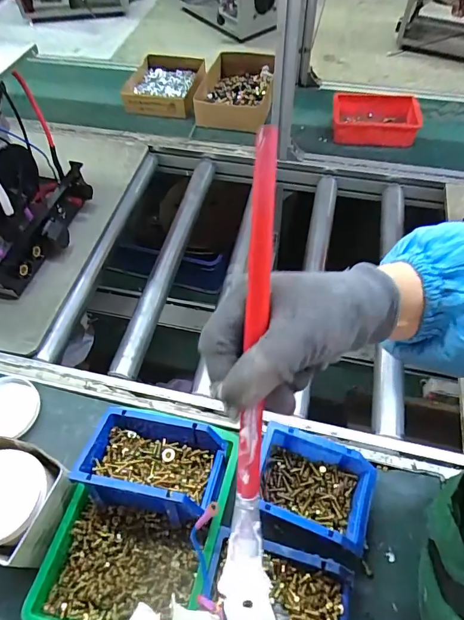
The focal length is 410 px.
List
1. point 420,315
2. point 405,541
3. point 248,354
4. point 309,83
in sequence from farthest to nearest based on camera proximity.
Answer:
1. point 309,83
2. point 405,541
3. point 420,315
4. point 248,354

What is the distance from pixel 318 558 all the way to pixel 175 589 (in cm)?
16.4

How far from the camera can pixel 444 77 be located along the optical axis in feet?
3.62

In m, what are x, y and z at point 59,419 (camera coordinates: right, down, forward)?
(-0.258, 0.164, 0.609)

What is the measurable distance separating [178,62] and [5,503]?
104.4cm

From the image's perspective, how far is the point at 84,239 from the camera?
82.4 cm

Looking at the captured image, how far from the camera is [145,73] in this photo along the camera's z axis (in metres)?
1.07

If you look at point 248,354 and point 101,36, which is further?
point 101,36

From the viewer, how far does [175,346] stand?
1376 mm

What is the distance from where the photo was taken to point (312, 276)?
10.30 inches

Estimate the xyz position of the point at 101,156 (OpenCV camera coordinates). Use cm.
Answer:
(-30.4, -35.6, 94.2)

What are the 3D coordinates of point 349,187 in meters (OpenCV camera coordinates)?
(0.273, -0.285, 0.945)

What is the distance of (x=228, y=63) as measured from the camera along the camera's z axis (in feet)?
3.46

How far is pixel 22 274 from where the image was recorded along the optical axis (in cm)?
73.3

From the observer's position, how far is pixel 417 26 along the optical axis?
46.45 inches

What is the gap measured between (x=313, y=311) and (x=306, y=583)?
0.37 meters

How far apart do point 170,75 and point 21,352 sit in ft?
2.63

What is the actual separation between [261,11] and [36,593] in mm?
1354

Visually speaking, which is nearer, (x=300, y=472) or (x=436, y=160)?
(x=300, y=472)

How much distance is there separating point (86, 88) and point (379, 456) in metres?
1.10

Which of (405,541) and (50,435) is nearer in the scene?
(405,541)

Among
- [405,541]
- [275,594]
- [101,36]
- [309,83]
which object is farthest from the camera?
[101,36]

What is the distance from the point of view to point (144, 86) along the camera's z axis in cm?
103.5
